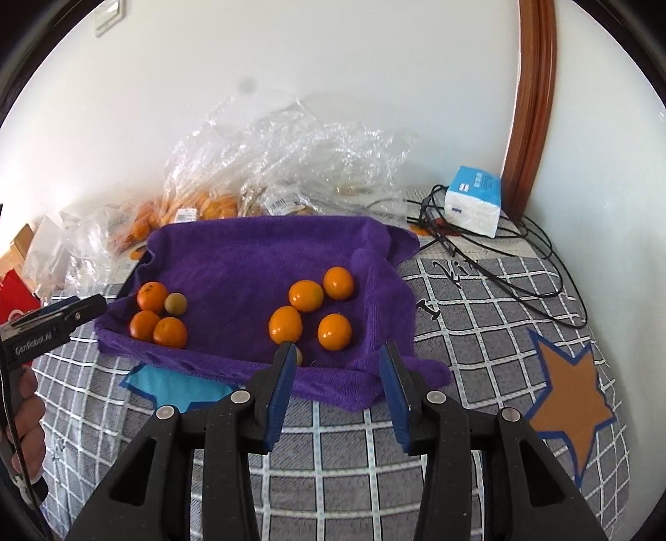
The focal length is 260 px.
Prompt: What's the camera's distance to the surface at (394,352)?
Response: 101 mm

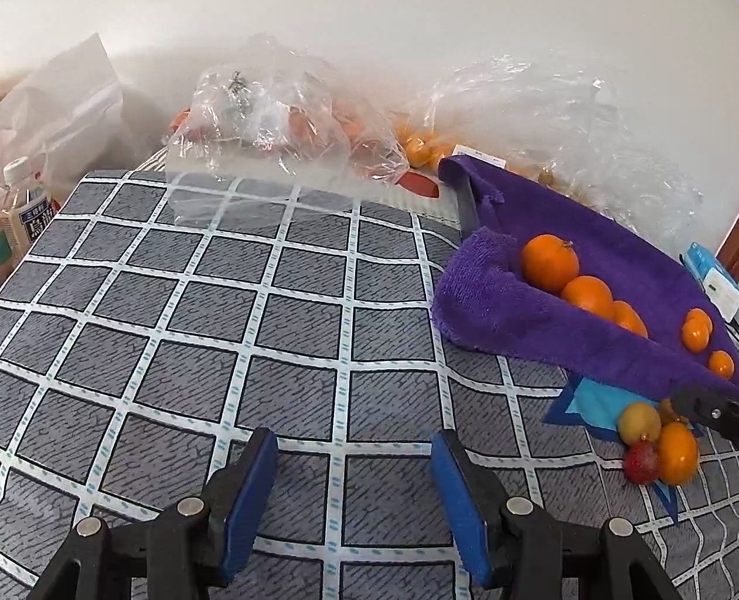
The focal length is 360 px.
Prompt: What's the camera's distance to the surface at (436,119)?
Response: 358 mm

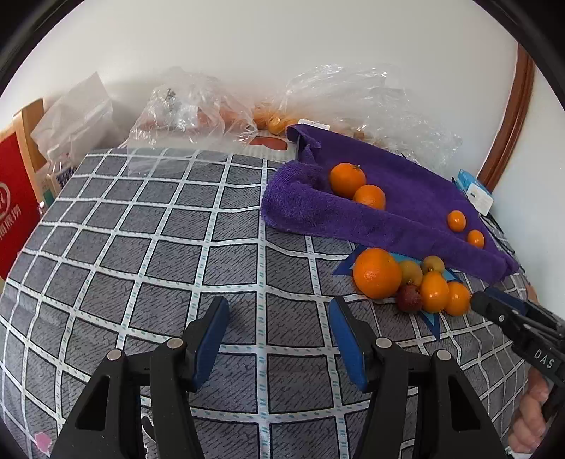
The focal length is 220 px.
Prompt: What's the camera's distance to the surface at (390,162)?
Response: 316 mm

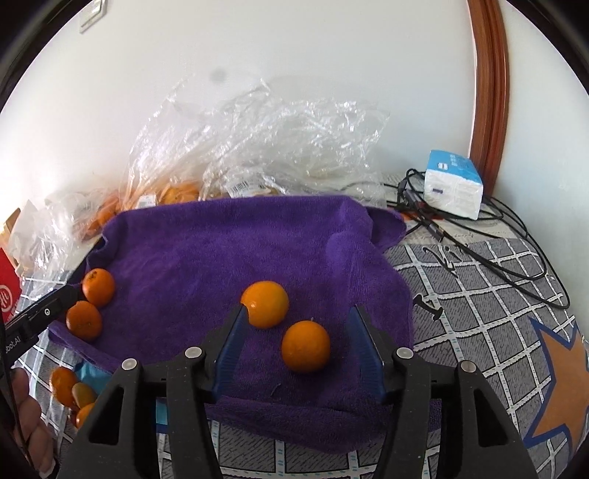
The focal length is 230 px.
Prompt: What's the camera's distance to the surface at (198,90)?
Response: 283 mm

